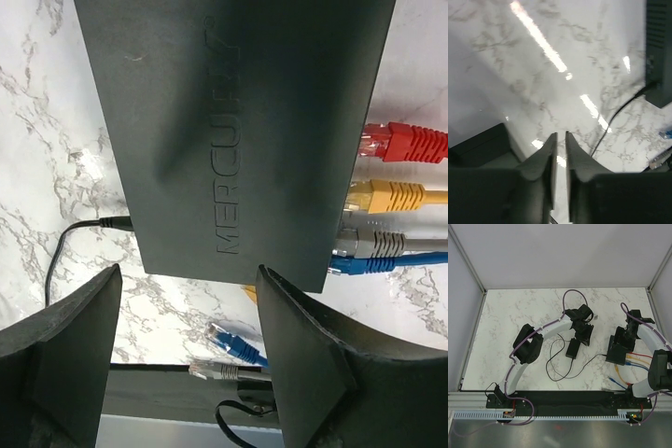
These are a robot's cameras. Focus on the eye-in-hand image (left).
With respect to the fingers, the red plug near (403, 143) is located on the right.
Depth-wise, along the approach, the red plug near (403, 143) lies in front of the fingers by 32 millimetres.
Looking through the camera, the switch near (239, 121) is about 137 millimetres away.
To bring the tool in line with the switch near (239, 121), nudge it right.
